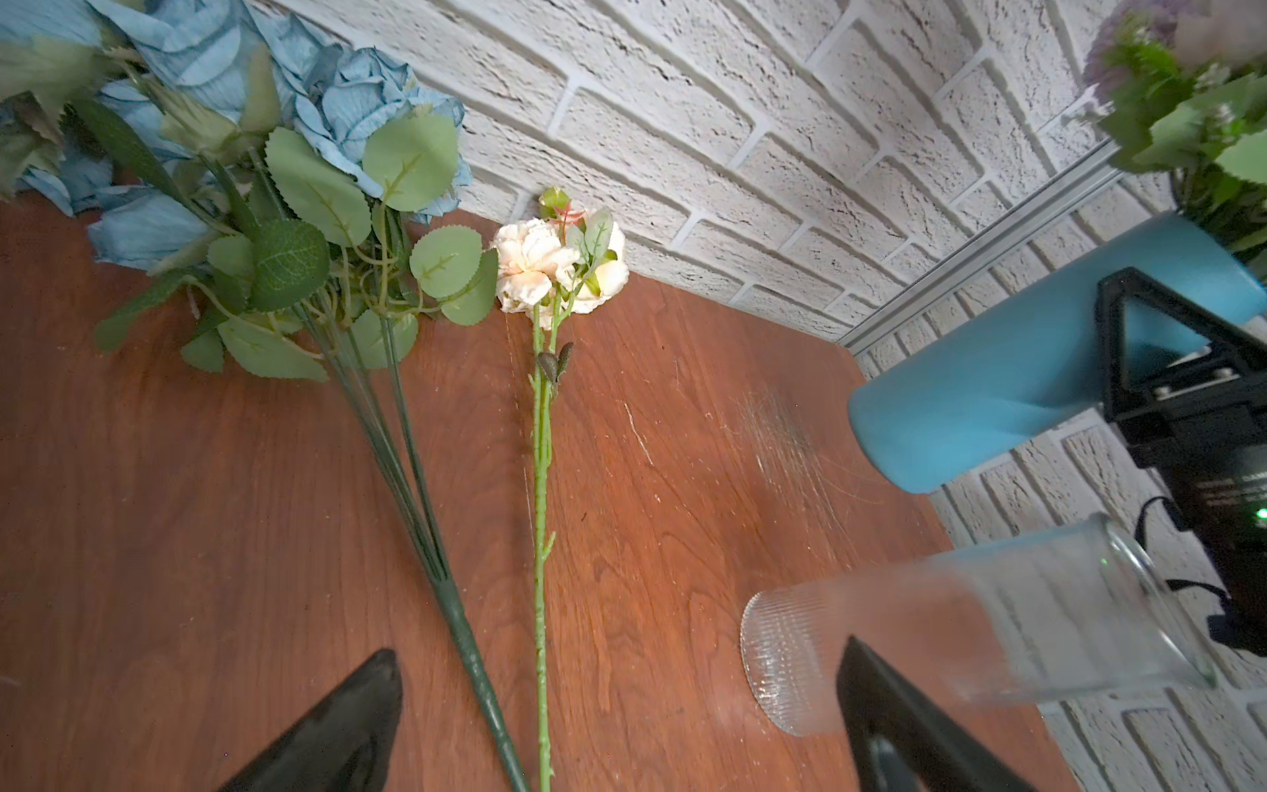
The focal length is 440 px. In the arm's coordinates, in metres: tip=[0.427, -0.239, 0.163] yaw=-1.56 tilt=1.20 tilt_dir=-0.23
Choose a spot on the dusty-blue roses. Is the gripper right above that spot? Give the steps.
Dusty-blue roses: pixel (205, 55)
Spot straight below the gripper: (436, 733)
Gap right in the picture ≈ -0.154 m
Gap up in the picture ≈ 0.177 m
Picture right, in the arm's axes = (cos(yaw), sin(yaw)) = (cos(-1.56), sin(-1.56)) = (0.011, -1.000)
Picture up, in the arm's axes = (-sin(yaw), cos(yaw)) = (1.000, 0.011)
Move = gap right · picture right + gap up · picture up = -0.154 · (0.011, -1.000) + 0.177 · (1.000, 0.011) = (0.175, 0.156) m
Goal = tip + move = (0.427, -0.239) + (0.175, 0.156) = (0.602, -0.083) m
Length of the move = √(0.175² + 0.156²) = 0.234 m
Lined up (within 0.02 m)? 0.234 ≥ 0.02, so no
